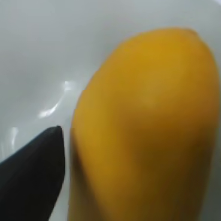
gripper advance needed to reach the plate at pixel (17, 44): 0.05 metres
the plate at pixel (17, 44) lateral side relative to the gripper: left
